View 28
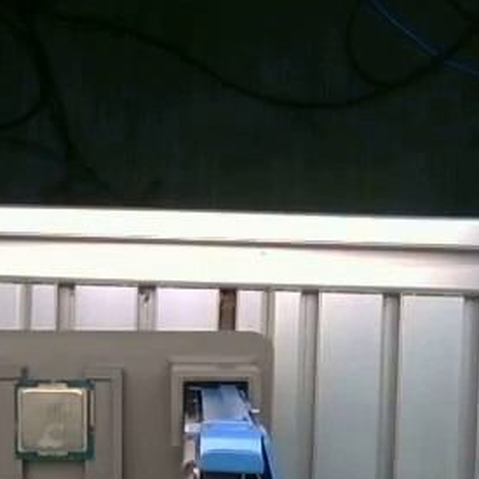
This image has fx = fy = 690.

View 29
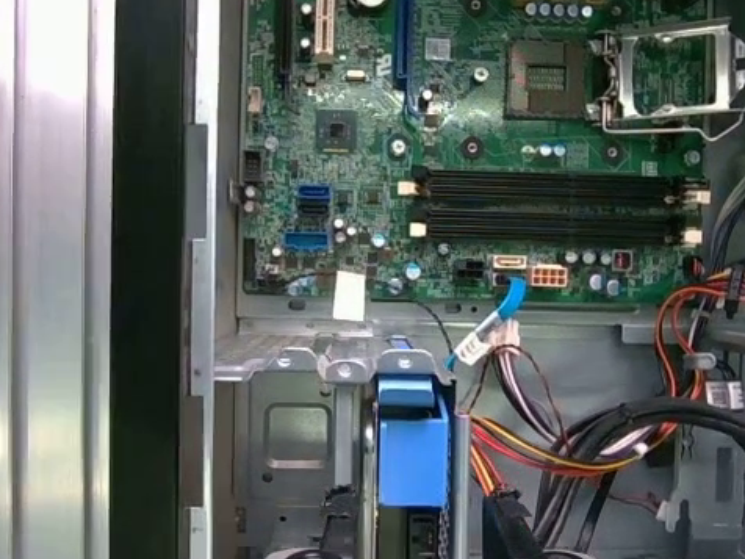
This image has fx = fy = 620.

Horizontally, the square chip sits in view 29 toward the right.
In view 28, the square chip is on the left.
